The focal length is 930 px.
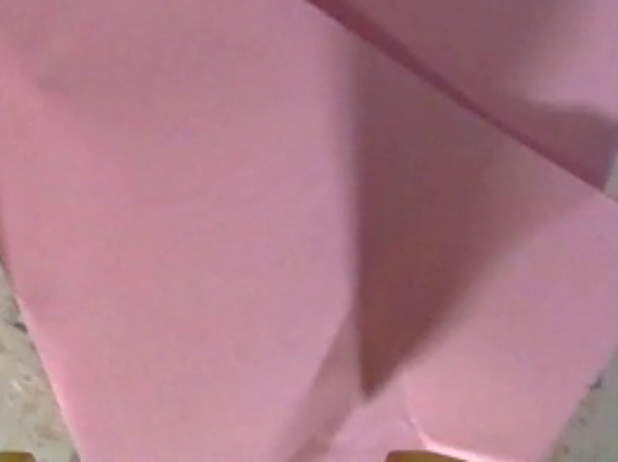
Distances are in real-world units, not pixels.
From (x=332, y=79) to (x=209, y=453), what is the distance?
4.9 cm

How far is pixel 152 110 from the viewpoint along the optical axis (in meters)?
0.113

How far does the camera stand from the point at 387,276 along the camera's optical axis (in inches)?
4.44

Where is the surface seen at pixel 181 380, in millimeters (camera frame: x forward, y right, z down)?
(117, -16, 19)

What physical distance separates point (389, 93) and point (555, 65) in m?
0.019

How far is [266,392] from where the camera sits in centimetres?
11.6

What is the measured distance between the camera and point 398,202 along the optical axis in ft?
0.366

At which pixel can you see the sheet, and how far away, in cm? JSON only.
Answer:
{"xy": [264, 5], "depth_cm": 11.0}

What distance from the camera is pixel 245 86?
0.111m

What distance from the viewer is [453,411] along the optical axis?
113 mm

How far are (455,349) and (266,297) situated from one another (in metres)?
0.023

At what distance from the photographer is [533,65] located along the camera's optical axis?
0.358 feet

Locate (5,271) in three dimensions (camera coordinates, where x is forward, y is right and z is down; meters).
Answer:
(0.119, -0.040, 0.005)

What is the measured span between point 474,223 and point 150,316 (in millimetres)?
41

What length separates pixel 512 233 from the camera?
0.361 ft
